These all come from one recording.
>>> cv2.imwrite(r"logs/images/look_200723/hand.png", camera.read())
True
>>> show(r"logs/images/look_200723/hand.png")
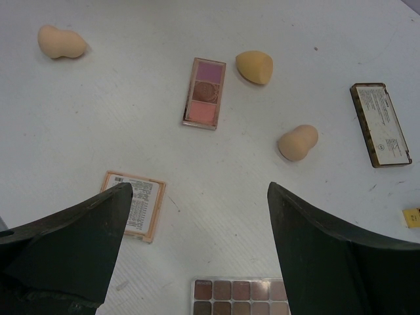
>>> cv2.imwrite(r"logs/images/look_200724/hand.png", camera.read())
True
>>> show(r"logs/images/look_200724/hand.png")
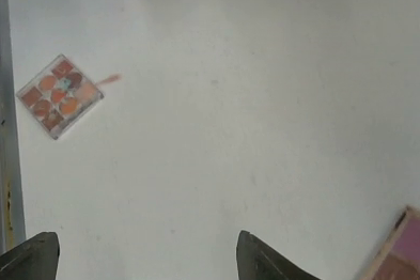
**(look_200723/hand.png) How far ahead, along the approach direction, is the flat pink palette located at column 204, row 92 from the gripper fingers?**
About 21.4 centimetres.

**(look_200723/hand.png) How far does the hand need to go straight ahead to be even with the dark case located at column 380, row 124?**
18.8 centimetres along the approach axis.

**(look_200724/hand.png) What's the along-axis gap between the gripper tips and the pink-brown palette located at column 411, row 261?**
The pink-brown palette located at column 411, row 261 is 6.8 centimetres ahead.

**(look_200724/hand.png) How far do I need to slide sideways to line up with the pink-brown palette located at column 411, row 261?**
For the pink-brown palette located at column 411, row 261: 17.8 centimetres right.

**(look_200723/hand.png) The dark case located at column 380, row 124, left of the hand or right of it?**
From what I can see, right.

